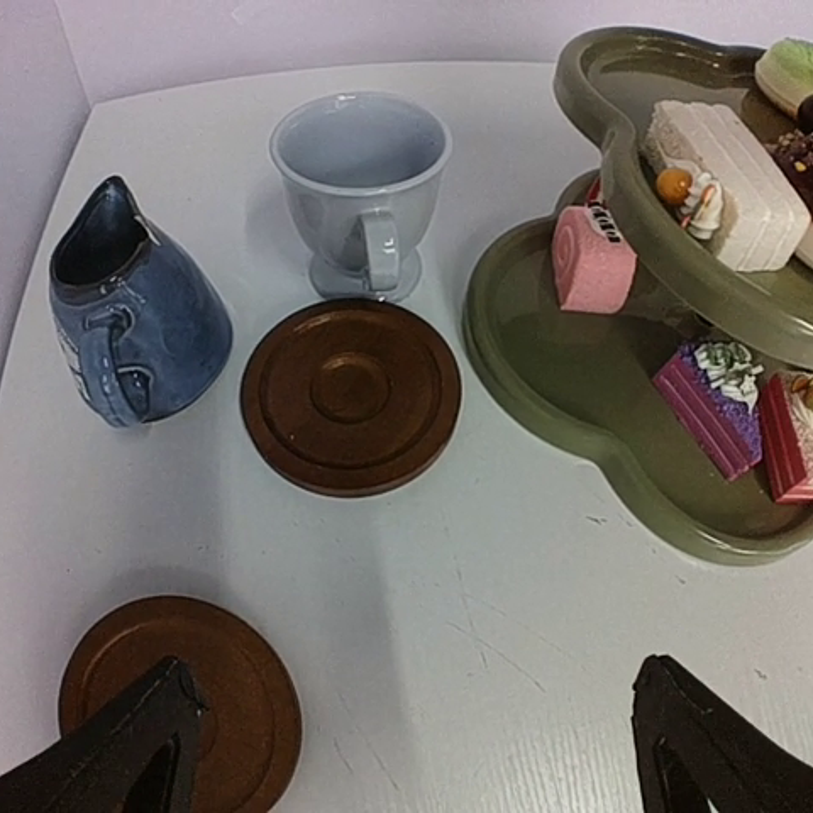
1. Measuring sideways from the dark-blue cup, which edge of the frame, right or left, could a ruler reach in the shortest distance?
left
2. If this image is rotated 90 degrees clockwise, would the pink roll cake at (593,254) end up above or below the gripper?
below
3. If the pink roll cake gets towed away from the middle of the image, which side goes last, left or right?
left
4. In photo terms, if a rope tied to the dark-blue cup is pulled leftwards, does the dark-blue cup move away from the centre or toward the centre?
away from the centre
